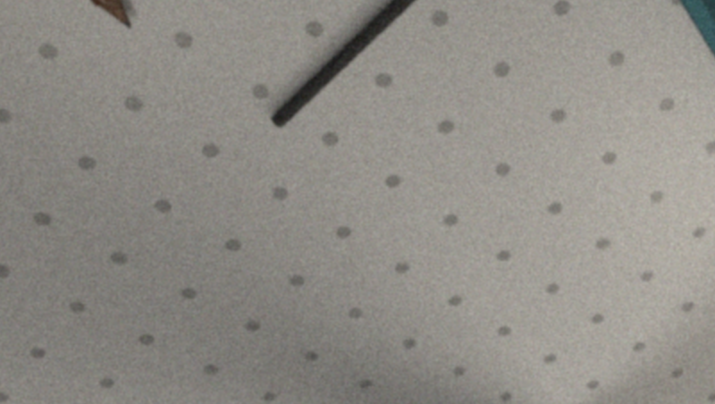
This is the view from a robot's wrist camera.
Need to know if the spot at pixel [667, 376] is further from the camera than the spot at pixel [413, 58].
Yes.
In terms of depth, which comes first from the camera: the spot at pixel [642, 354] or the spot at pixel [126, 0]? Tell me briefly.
The spot at pixel [126, 0] is the nearer one.
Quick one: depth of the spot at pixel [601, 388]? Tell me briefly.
I'd estimate 51.2 cm.
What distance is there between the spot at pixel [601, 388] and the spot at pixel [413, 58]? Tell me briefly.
Straight line: 23.6 cm.
